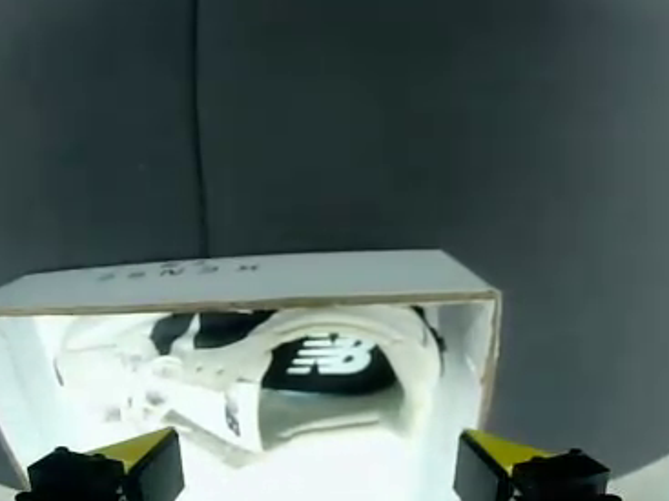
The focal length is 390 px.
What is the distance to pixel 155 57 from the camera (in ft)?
0.81

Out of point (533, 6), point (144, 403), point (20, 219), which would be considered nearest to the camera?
point (144, 403)

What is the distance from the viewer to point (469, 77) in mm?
255

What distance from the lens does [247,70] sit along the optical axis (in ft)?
0.83

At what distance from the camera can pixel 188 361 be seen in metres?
0.19

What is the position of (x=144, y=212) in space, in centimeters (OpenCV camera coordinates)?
(-14.5, -3.2, 27.1)

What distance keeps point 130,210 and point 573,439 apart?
479 millimetres

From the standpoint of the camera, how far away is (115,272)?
0.25 metres

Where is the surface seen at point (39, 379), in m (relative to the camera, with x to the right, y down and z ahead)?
(-0.282, 0.114, 0.271)

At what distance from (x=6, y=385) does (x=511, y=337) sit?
17.17 inches

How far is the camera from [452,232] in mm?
277

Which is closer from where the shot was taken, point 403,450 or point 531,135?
point 531,135

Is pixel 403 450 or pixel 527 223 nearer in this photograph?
pixel 527 223

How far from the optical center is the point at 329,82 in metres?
0.26

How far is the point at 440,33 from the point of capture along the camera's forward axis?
0.816 ft

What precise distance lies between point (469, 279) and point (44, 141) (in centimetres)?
34.7

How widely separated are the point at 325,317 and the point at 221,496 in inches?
10.85

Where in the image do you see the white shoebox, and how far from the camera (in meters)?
(230,268), 0.242 meters
